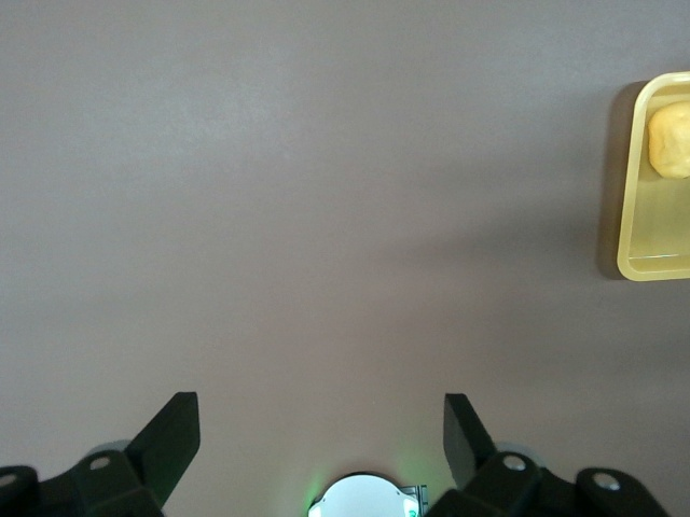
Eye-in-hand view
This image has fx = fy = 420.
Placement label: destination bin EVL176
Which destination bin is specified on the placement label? Bin EVL176
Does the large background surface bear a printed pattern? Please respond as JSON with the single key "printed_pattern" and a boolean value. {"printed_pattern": false}
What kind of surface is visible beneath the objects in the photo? The objects are above a plain, smooth, greyish surface.
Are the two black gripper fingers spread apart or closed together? The two black gripper fingers are spread apart.
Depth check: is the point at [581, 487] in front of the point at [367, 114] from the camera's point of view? yes
